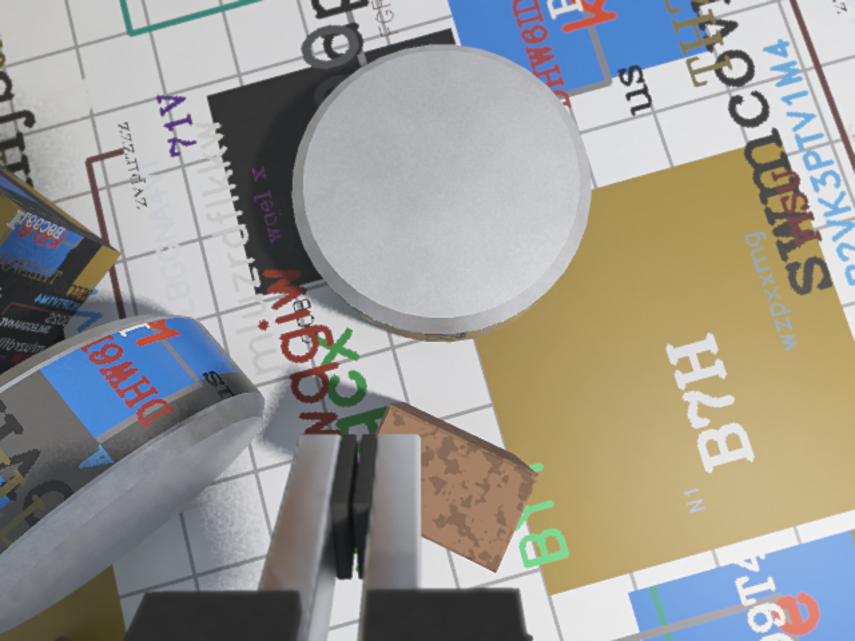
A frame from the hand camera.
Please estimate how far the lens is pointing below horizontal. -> Approximately 83°
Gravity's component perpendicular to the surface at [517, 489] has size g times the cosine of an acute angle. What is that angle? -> Approximately 0°
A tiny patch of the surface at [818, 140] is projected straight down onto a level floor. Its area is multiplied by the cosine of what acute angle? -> Approximately 0°
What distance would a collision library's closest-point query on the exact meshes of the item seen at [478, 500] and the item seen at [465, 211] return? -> Approximately 2.0 cm
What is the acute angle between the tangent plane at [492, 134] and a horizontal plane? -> Approximately 0°
